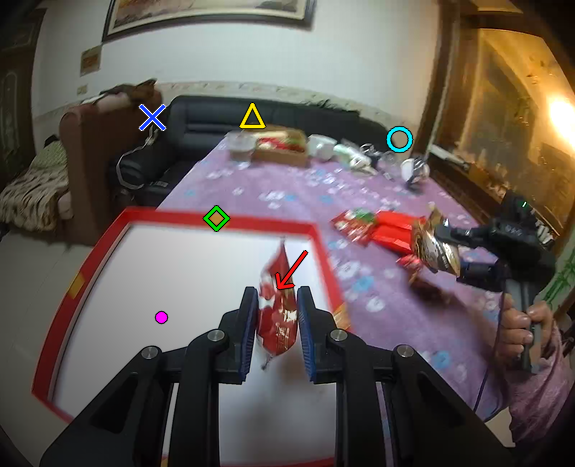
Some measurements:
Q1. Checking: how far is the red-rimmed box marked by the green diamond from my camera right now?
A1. 10.6 inches

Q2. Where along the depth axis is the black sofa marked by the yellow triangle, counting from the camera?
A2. 55.7 inches

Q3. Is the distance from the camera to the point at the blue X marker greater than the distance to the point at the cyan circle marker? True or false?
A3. false

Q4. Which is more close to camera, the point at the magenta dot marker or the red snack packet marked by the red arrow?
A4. the red snack packet marked by the red arrow

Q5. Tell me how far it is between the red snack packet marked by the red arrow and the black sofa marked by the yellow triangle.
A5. 62.5 inches

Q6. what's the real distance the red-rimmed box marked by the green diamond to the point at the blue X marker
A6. 62.2 inches

